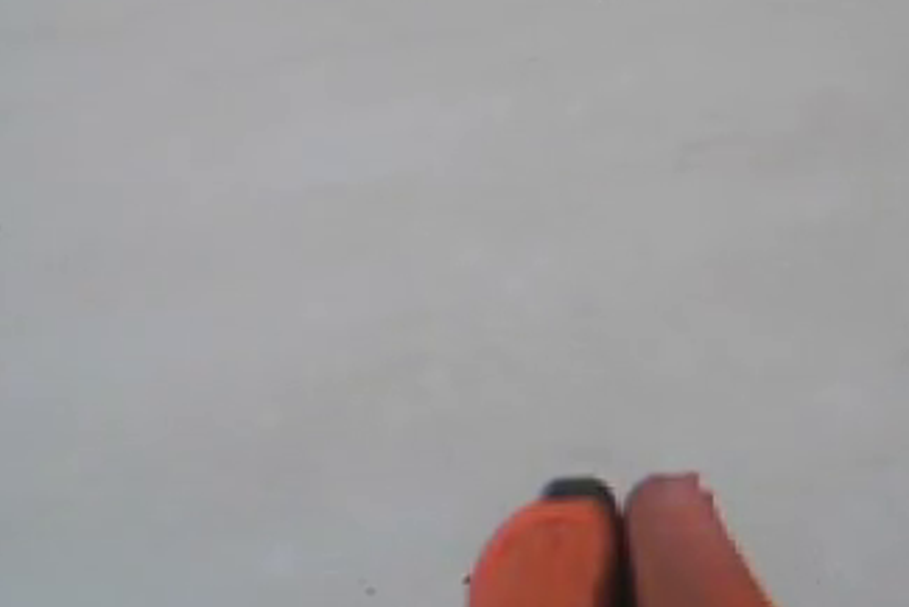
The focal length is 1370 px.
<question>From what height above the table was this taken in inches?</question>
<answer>It's 13.0 inches up.</answer>
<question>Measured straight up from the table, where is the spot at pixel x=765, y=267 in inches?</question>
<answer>Its height is 0.0 inches.</answer>
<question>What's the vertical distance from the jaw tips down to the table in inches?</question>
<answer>I'd estimate 8.7 inches.</answer>
